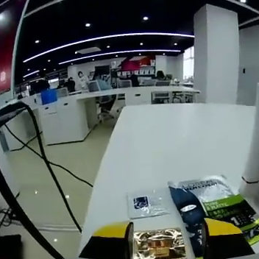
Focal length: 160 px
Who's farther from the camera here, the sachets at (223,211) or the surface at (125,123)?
My answer is the surface at (125,123).
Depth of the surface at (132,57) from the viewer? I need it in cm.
521.5 cm, roughly.
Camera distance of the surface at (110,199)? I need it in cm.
That's 24.1 cm.
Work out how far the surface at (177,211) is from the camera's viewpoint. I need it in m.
Approximately 0.196 m.
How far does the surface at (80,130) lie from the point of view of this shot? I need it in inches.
It's roughly 97.4 in from the lens.
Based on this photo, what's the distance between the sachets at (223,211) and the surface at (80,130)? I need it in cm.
It comes to 249.1 cm.
